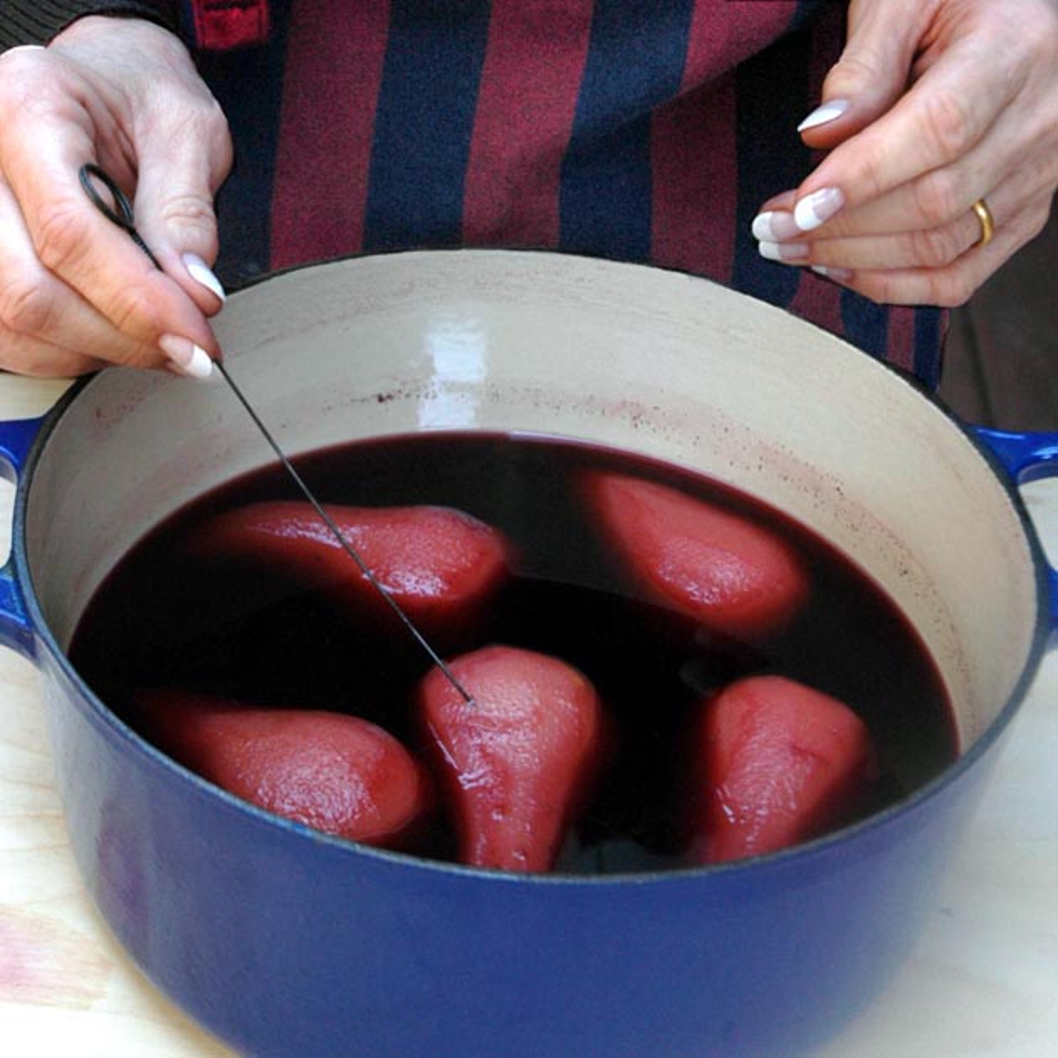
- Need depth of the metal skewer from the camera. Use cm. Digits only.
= 66.9
